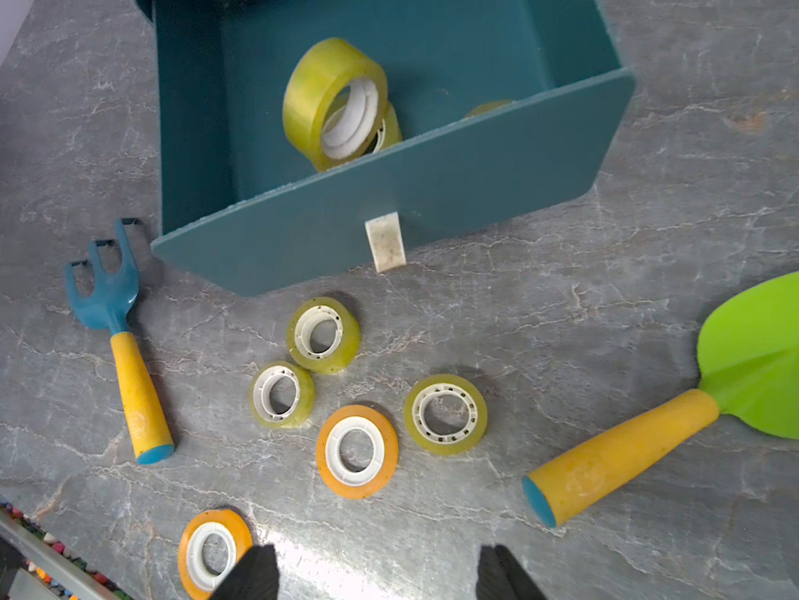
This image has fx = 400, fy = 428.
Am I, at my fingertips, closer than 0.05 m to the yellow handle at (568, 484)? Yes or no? no
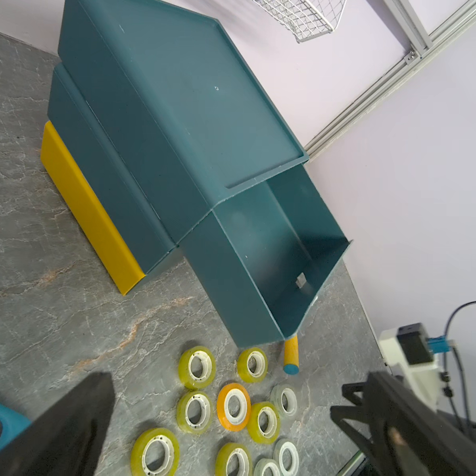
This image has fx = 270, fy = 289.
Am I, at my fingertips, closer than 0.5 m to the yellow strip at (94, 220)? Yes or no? yes
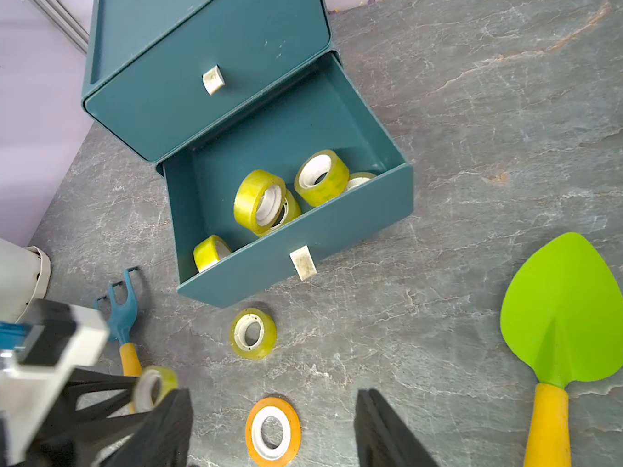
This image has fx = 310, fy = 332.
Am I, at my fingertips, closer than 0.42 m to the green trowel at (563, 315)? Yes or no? yes
